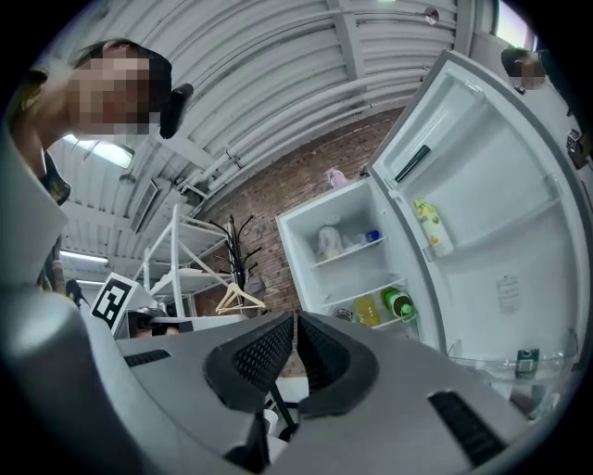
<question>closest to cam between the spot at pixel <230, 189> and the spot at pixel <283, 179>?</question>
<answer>the spot at pixel <283, 179></answer>
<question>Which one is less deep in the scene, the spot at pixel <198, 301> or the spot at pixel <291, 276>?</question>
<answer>the spot at pixel <291, 276></answer>
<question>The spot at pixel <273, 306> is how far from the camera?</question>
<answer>approximately 46.6 inches</answer>
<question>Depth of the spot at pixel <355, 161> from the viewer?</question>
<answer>approximately 46.0 inches</answer>
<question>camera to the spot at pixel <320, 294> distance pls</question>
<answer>approximately 27.0 inches</answer>
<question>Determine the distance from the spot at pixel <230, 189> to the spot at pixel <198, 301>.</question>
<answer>approximately 63.1 inches</answer>
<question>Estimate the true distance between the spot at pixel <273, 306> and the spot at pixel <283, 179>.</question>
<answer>approximately 50.1 inches</answer>
